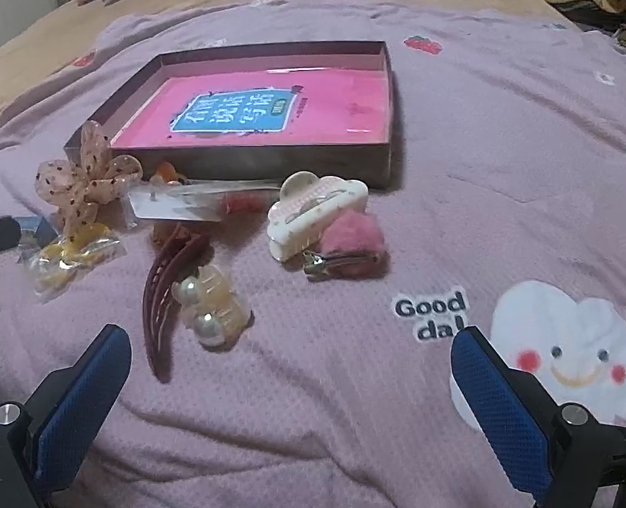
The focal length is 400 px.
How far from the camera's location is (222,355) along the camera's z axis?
22.1cm

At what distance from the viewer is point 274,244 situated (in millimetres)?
264

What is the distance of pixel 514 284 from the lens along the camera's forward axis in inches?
9.20

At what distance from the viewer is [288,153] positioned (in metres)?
0.288

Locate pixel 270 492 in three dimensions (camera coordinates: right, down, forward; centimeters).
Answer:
(-2.1, 13.1, 18.7)

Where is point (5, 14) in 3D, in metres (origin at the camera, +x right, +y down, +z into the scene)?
(-2.021, -1.537, 1.632)

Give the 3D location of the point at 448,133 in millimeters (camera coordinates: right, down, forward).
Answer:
(127, -109, 340)

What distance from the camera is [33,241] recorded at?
26.9 centimetres

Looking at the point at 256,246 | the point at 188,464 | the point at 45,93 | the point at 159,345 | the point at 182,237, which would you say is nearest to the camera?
the point at 188,464

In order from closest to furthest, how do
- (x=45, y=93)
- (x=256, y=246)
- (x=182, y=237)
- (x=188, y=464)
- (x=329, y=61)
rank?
(x=188, y=464)
(x=182, y=237)
(x=256, y=246)
(x=329, y=61)
(x=45, y=93)

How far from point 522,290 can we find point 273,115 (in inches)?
11.14

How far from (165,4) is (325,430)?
1115mm

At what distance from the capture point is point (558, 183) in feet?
0.943

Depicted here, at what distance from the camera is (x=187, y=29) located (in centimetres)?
59.8

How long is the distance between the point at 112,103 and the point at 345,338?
0.369 metres

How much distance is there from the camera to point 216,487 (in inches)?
7.50

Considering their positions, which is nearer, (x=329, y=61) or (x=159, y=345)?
(x=159, y=345)

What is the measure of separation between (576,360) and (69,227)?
36.4 cm

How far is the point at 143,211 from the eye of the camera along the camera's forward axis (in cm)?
24.9

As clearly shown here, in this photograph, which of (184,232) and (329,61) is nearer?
(184,232)

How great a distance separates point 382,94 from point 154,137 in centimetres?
24.8

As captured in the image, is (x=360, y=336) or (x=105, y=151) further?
(x=105, y=151)

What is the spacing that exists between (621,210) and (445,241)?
6.99 inches
